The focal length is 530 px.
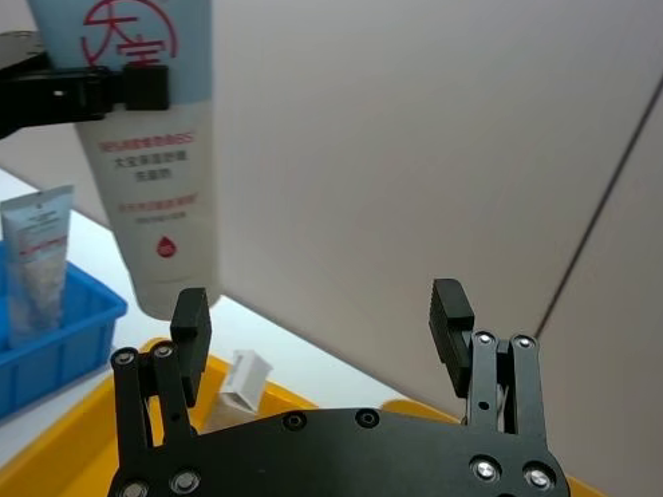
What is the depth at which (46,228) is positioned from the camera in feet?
1.530

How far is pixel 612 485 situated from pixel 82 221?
76.3 cm

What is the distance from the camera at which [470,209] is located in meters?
0.556

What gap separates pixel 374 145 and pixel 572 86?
19.9cm

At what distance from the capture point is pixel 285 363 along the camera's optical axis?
0.636 metres

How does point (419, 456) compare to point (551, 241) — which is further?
point (551, 241)

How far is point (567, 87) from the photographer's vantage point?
1.568ft

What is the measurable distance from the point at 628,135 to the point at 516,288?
183 mm

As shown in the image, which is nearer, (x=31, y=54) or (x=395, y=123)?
(x=31, y=54)

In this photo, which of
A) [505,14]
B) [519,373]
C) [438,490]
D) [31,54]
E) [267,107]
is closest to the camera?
[438,490]

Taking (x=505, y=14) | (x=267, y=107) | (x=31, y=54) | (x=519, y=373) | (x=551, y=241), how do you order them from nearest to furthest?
(x=519, y=373)
(x=31, y=54)
(x=505, y=14)
(x=551, y=241)
(x=267, y=107)

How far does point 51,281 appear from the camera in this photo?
0.489 meters

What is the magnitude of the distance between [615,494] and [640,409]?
112 mm

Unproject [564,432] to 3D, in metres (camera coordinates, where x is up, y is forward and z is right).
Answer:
(-0.200, 0.601, 0.254)

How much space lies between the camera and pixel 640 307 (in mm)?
520

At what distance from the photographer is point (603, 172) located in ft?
1.611

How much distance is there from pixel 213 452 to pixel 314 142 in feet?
1.695

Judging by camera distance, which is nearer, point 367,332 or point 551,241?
point 551,241

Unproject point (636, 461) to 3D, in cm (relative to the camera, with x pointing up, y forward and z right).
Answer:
(-22.2, 57.9, 31.8)

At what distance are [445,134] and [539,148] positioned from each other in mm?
90

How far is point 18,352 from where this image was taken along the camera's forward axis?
1.389ft

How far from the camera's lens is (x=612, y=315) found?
0.534 meters

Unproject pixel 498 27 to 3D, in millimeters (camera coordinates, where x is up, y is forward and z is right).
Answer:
(205, 485, 155)
